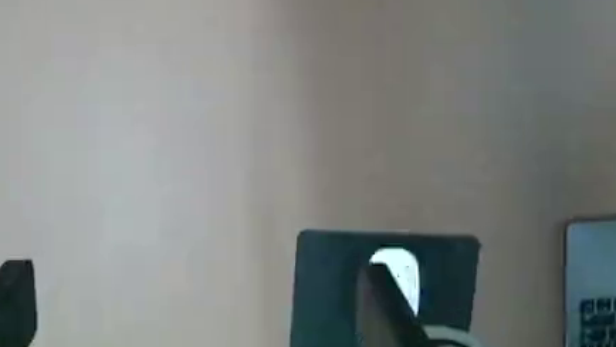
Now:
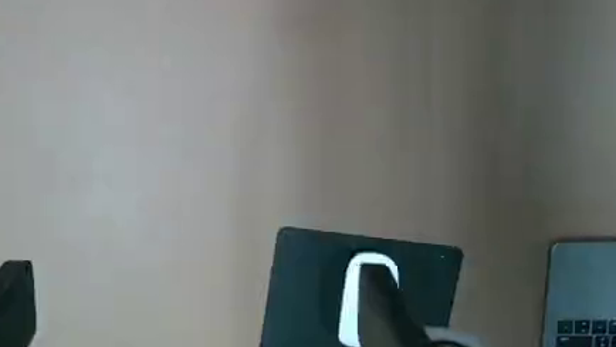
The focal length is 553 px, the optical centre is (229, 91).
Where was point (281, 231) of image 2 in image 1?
[302, 233]
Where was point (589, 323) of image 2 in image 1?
[611, 300]
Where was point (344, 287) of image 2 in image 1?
hidden
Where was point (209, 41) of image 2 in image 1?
[217, 57]
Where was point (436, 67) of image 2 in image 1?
[438, 63]
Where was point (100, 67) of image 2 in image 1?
[114, 90]
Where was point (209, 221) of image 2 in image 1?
[230, 229]
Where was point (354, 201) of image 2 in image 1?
[369, 199]
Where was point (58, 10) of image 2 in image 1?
[70, 39]
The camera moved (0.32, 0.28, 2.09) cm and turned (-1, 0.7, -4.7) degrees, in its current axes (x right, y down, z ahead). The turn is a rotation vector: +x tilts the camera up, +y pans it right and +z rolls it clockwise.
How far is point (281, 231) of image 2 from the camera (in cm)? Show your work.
Match in image 1: (302, 233)
Lens distortion: small
Without the rotation = (302, 233) rotated by (1, -0.7, 4.7) degrees = (283, 228)
Disparity in y = 228 − 231 = -3 px, too small to triangulate
Depth ≈ 60.1 cm
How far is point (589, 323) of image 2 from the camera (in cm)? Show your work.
Match in image 1: (611, 300)
Lens distortion: small
Without the rotation = (611, 300) rotated by (1, -0.7, 4.7) degrees = (581, 317)
Disparity in x = 581 − 589 = -8 px, too small to triangulate
Depth ≈ 61.6 cm
